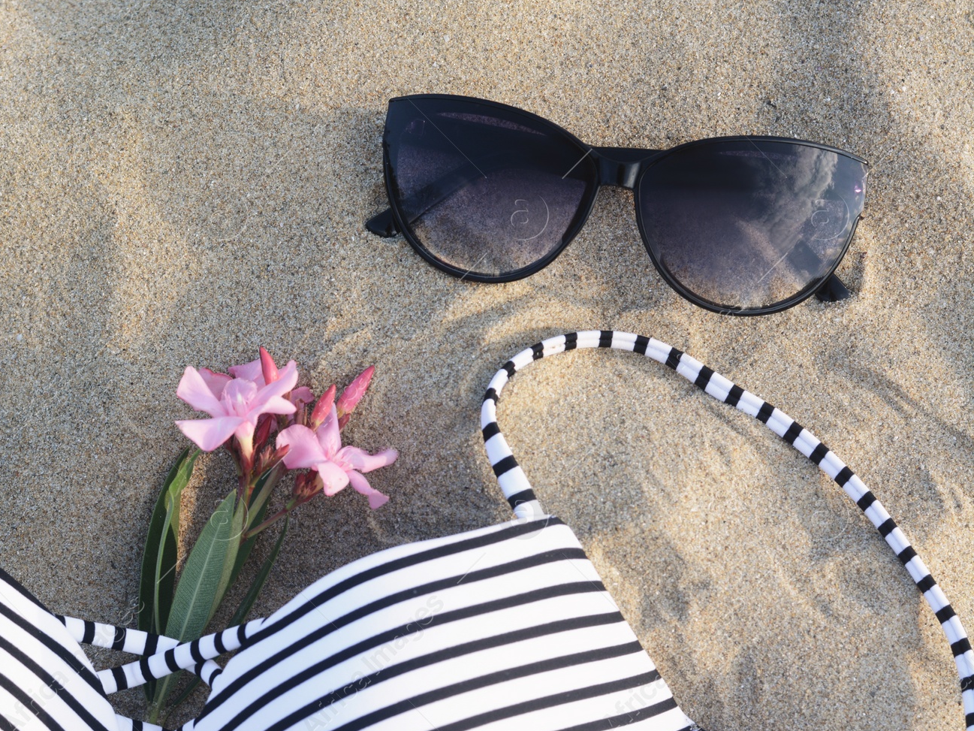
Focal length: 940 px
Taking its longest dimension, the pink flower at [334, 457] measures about 3 centimetres.
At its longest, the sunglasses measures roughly 14 centimetres.
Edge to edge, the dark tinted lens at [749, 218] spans 7 centimetres.
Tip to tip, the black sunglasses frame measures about 14 centimetres.
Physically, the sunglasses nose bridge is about 2 centimetres in length.
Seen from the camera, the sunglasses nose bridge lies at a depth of 28 centimetres.
